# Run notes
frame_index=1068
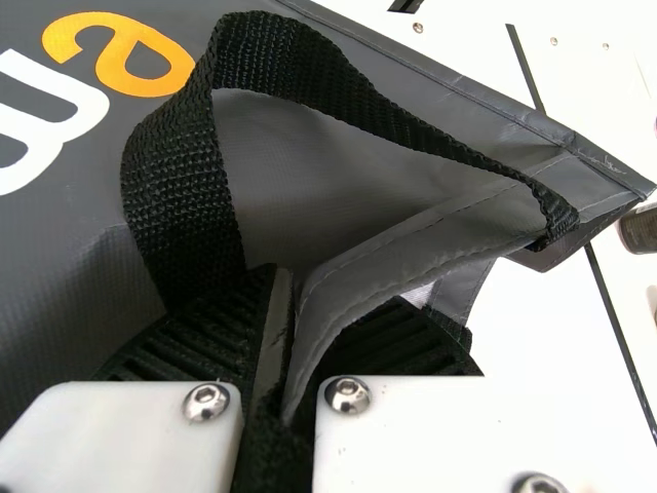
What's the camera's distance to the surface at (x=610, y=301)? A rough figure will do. 0.49 m.
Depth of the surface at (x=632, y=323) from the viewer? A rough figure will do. 0.50 m.
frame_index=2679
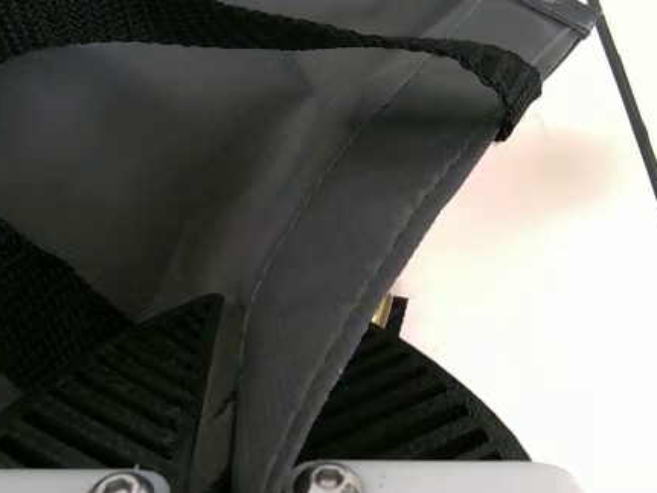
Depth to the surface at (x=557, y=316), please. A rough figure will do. 0.43 m.
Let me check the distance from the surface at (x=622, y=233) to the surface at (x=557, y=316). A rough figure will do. 0.11 m.
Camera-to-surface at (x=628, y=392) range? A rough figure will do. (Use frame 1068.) 0.47 m.
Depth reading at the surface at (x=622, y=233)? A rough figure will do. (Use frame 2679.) 0.48 m.
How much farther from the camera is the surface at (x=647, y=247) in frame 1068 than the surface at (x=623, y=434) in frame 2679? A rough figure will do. 0.09 m.
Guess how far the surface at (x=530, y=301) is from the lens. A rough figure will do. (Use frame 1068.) 0.43 m.
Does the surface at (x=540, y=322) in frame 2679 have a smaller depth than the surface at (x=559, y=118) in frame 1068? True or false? True.
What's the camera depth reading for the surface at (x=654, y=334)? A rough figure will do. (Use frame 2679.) 0.47 m.
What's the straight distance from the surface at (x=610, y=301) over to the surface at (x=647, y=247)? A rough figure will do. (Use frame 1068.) 0.10 m.
